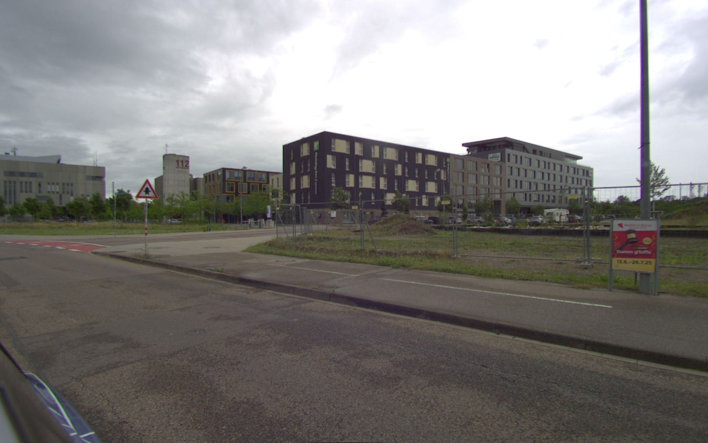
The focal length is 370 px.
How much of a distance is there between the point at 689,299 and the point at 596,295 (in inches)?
49.7

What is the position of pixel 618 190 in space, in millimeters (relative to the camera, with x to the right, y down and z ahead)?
(6460, -692, 8791)

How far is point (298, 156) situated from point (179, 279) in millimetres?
63701

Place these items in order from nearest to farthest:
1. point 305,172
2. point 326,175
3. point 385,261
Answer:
point 385,261 < point 326,175 < point 305,172

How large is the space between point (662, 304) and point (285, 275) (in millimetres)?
7676

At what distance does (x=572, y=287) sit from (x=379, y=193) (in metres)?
66.4

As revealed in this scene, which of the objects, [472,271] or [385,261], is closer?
[472,271]

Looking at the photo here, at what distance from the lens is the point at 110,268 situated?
42.4 feet

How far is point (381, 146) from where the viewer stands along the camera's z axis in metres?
73.7

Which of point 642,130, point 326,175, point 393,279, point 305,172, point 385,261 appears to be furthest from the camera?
point 305,172

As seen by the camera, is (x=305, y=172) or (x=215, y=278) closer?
(x=215, y=278)

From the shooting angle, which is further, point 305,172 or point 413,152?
point 413,152

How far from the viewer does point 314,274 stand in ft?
32.0

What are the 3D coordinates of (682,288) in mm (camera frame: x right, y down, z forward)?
(5946, 1182, 6551)

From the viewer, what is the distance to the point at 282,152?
253ft

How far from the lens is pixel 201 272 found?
10494 mm

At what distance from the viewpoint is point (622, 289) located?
670 centimetres

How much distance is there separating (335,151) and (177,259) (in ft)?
177

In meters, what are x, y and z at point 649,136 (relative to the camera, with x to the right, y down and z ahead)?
(4.96, -1.34, 6.06)

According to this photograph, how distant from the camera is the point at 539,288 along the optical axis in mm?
7241

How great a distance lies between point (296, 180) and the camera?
72826mm

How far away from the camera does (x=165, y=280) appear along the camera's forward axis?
33.2 feet

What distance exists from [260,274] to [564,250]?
48.0 feet
